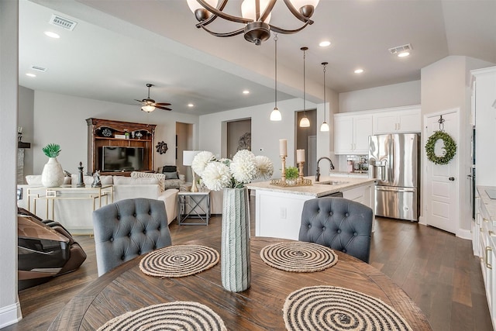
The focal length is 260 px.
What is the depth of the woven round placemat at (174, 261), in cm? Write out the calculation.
Edges: (138, 265), (220, 257)
Real span ~ 39.0 cm
Apparent span = sqrt((220 - 138)**2 + (265 - 257)**2) = 82 px
Distance from the camera = focal length * real span / apparent span = 260 * 39.0 / 82 = 123.7 cm
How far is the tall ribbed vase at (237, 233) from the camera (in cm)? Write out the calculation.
Edges: (236, 188), (235, 292)
Real span ~ 38.5 cm
Apparent span = sqrt((236 - 235)**2 + (292 - 188)**2) = 104 px
Distance from the camera = focal length * real span / apparent span = 260 * 38.5 / 104 = 96.2 cm
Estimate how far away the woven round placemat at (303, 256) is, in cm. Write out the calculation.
Edges: (259, 254), (338, 258)
Real span ~ 39.2 cm
Apparent span = sqrt((338 - 259)**2 + (258 - 254)**2) = 79 px
Distance from the camera = focal length * real span / apparent span = 260 * 39.2 / 79 = 129.0 cm
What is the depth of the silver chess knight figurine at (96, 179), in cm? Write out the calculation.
Edges: (95, 170), (97, 187)
Real span ~ 25.6 cm
Apparent span = sqrt((97 - 95)**2 + (187 - 170)**2) = 17 px
Distance from the camera = focal length * real span / apparent span = 260 * 25.6 / 17 = 391.5 cm
